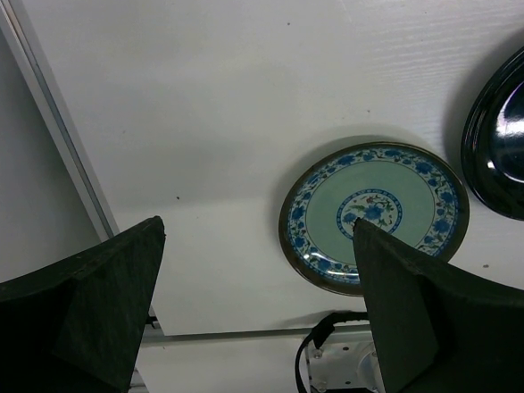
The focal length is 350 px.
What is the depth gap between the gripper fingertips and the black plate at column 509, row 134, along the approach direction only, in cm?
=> Approx. 10.5 centimeters.
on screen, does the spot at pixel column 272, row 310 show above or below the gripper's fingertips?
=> Below.
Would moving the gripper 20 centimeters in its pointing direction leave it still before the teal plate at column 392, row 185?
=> No.
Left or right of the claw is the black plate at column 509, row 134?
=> Right.
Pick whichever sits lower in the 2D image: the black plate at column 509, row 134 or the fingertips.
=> The fingertips.
